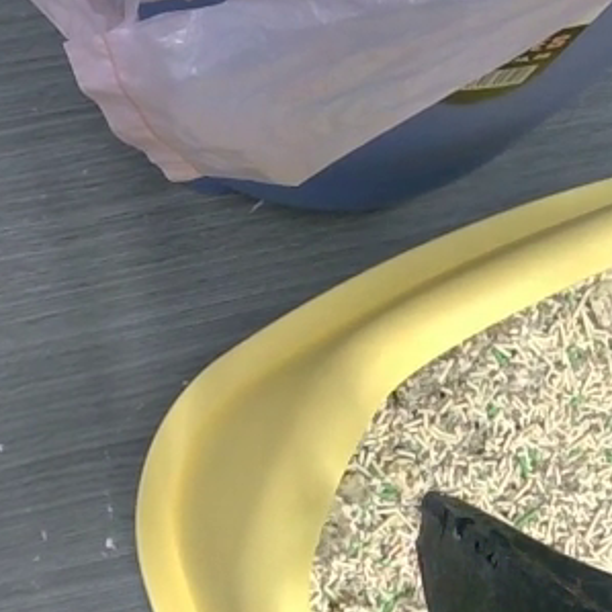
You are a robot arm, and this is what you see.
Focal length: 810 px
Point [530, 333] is 0.043 m above the floor.
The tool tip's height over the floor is 0.185 m.
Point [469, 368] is 0.047 m above the floor.
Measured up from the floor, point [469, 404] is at 0.043 m.
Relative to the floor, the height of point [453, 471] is 0.031 m.
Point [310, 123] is 0.197 m above the floor.
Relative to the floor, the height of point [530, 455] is 0.022 m.
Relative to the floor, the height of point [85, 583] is 0.000 m.
